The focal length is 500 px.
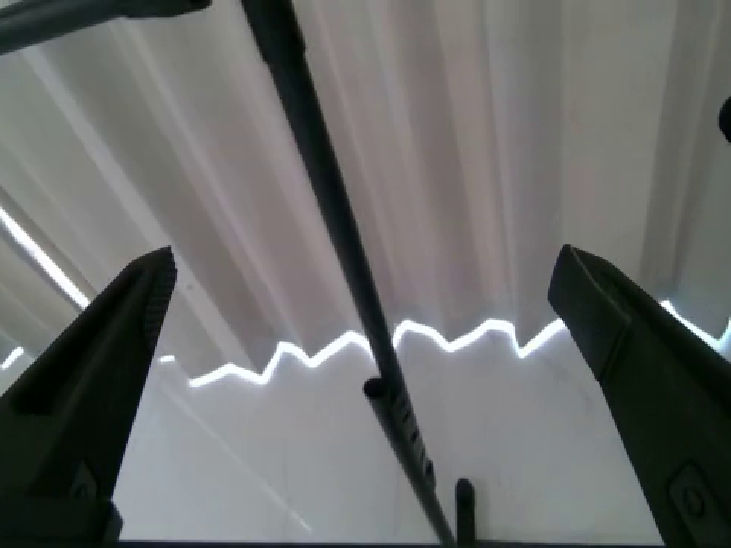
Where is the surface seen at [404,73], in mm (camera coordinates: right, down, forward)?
(63, -342, 850)

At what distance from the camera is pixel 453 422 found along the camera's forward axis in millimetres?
1222

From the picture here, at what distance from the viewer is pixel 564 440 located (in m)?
1.140

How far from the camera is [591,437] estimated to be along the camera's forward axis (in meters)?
1.132

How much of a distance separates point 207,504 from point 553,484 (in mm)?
804

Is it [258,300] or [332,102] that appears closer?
[332,102]

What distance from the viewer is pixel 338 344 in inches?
55.32

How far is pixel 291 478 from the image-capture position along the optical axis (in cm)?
119.7

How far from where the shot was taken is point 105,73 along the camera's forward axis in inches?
32.87

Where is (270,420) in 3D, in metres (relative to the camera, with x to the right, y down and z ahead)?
(-0.260, 0.394, 1.307)

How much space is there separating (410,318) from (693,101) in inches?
31.15

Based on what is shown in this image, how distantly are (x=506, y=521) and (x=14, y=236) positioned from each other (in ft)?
4.385

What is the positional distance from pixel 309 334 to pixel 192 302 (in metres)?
0.339

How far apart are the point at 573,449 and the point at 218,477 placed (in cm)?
84.8

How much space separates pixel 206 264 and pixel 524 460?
87.9cm

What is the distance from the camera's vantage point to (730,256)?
111.9cm

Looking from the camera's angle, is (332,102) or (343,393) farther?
(343,393)

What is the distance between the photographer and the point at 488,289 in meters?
1.300

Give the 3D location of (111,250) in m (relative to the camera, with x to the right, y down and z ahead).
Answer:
(-0.647, -0.061, 1.200)

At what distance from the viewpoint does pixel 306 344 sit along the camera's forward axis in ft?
4.596
